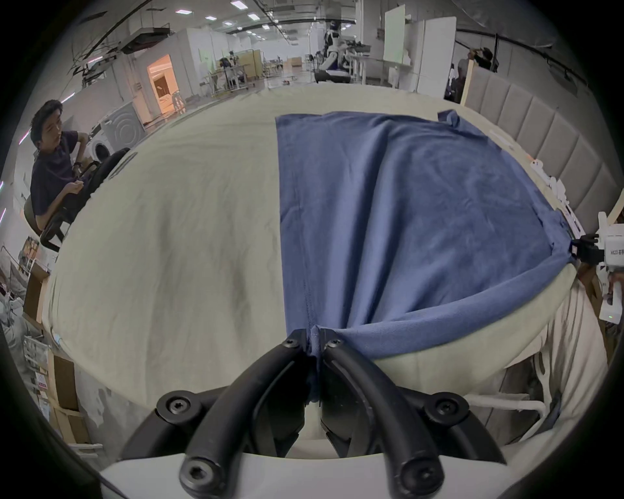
The spot at [451, 236] sits 158 mm from the camera.
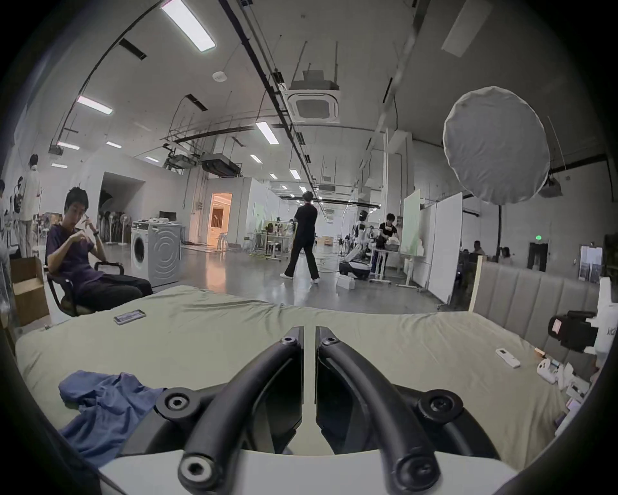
The spot at [329, 146] sits 6648 mm from the camera.
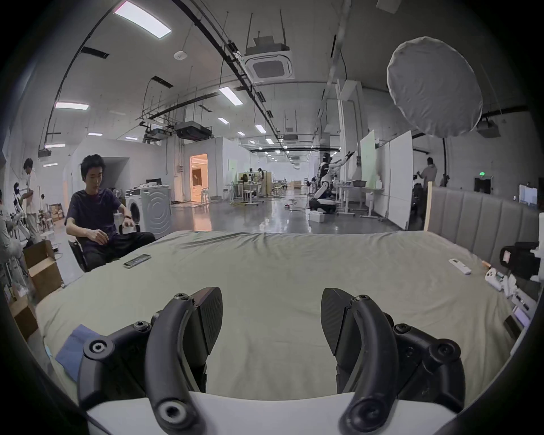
The spot at [293, 110] sits 6400 mm from the camera.
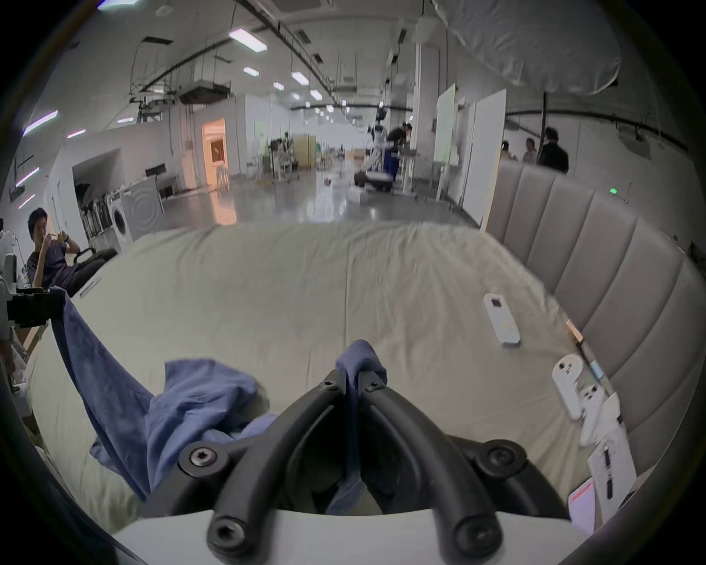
The spot at [387, 189] sits 3533 mm from the camera.
